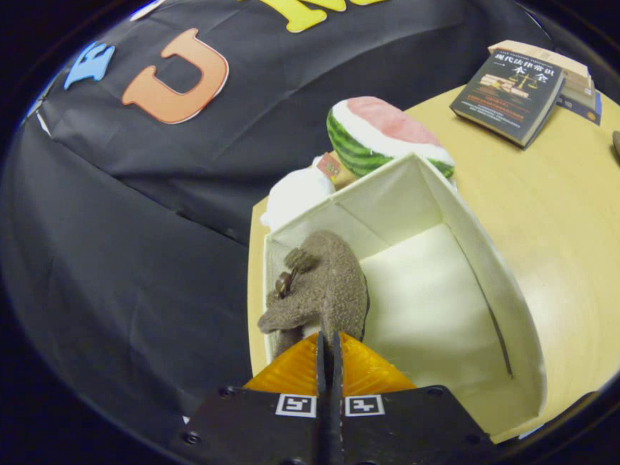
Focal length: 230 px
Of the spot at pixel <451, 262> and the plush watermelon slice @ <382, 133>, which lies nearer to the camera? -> the spot at pixel <451, 262>
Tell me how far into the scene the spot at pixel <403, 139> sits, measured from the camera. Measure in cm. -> around 27.1 cm
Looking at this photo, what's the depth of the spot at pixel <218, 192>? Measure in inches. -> around 29.3 in
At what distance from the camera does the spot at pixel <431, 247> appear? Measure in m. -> around 0.268 m
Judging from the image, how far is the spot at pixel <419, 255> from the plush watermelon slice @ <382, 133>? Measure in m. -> around 0.201 m
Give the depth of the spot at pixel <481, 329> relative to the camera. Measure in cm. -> around 17.9 cm
